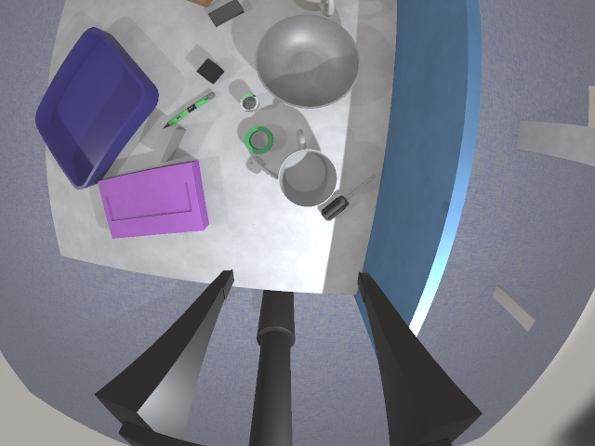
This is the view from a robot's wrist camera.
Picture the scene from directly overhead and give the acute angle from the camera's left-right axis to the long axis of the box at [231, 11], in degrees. 28
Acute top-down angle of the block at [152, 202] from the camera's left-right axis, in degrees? 5
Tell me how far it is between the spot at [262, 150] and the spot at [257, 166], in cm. 3.4
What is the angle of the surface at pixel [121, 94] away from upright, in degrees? 90
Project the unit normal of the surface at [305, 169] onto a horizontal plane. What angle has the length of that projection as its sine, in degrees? 0
